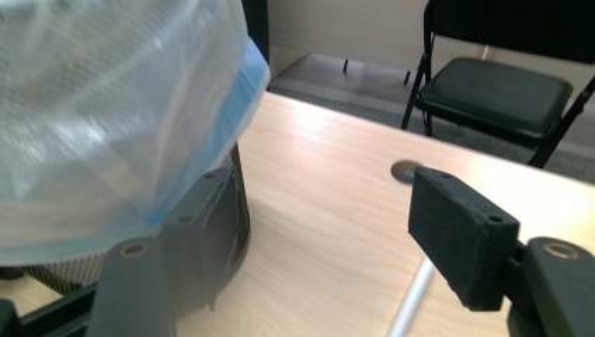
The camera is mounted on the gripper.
From the camera, how far is the bag at (105, 120) (inches)? Answer in JSON. -> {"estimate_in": 5.1}
So which is further, pixel (459, 100) or pixel (233, 45)? Answer in JSON. -> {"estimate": "pixel (459, 100)"}
Which is closer: pixel (308, 294), pixel (475, 215)? Answer in JSON. -> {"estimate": "pixel (475, 215)"}
